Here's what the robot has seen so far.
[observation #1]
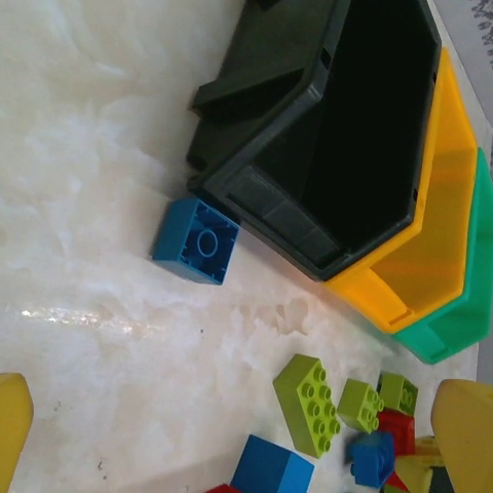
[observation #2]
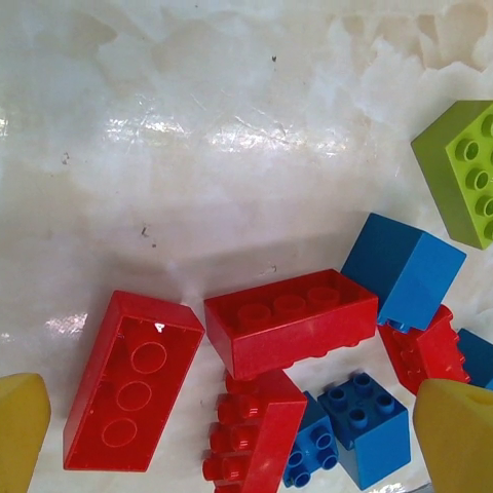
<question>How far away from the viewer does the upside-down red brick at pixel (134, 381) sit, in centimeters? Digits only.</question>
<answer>14.2</answer>
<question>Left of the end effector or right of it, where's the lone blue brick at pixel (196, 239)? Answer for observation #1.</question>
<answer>left</answer>
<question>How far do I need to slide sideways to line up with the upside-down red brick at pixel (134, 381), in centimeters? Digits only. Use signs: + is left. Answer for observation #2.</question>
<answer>3.4</answer>
